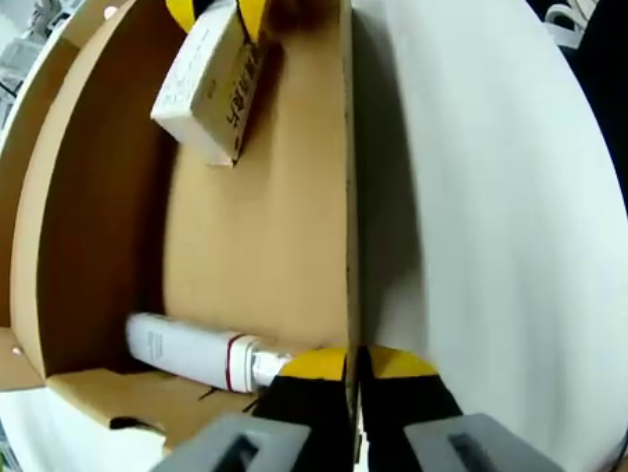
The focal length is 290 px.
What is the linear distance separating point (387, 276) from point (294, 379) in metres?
0.088

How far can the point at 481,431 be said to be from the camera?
46mm

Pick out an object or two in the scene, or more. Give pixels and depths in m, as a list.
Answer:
- carton [215,77]: 0.136 m

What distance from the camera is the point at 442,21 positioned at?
0.176 meters

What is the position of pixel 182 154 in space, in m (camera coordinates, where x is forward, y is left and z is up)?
(0.194, 0.098, 0.057)

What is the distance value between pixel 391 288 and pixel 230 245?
9.6 centimetres

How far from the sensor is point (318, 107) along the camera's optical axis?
0.175 m

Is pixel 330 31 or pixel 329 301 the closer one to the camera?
pixel 329 301

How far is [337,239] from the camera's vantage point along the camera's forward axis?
0.156 m

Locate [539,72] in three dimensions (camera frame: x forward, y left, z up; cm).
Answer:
(15.2, -17.5, 12.8)

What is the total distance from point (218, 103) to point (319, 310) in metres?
0.125

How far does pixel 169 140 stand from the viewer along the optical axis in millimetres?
200

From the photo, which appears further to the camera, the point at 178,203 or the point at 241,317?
the point at 178,203

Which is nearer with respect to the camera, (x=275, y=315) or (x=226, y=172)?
(x=275, y=315)

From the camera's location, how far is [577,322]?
12.1 cm

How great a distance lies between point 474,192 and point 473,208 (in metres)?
0.010

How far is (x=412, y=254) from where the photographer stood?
15.3 centimetres

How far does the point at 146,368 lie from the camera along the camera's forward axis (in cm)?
14.4
